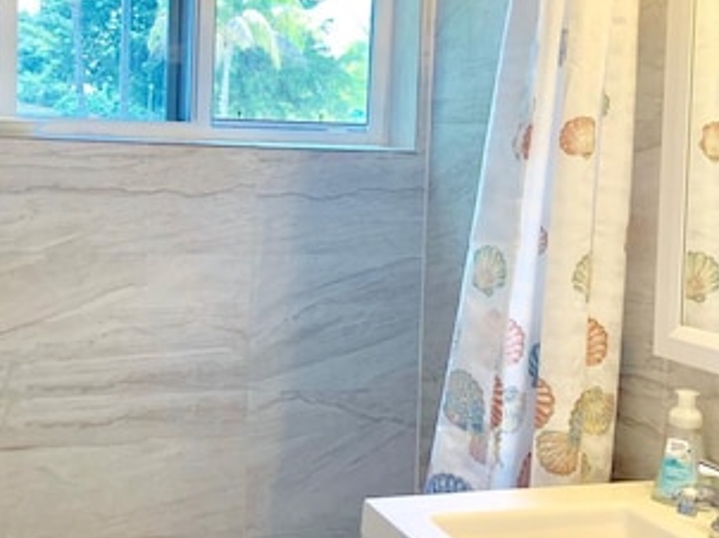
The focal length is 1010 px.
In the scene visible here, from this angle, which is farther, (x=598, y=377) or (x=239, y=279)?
(x=239, y=279)

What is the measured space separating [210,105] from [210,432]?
29.4 inches

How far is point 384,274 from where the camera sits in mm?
2397

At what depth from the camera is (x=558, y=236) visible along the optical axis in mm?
1652

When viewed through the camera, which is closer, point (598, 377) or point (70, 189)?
point (598, 377)

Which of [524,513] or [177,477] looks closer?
[524,513]

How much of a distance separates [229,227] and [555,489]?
38.5 inches

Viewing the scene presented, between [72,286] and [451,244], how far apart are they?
85 cm

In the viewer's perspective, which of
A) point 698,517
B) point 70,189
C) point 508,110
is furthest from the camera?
point 70,189

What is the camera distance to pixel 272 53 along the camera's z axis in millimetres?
2366

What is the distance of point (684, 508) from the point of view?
4.83 feet

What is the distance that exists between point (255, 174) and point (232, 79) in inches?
9.9

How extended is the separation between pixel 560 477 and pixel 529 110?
0.60 metres

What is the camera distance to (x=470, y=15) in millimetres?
2234

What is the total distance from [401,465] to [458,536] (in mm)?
973

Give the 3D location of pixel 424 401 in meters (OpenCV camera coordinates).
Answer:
(0.15, 0.31, 2.44)

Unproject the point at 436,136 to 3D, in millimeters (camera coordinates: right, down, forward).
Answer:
(178, -311, 2375)

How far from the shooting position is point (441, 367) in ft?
7.85

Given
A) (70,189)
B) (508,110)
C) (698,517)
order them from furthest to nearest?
(70,189), (508,110), (698,517)

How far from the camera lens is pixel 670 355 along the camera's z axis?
162 centimetres

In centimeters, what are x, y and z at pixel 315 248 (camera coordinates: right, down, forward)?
(-10, -5, 233)

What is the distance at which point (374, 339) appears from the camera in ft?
7.88

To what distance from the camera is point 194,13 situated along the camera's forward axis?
2264 mm
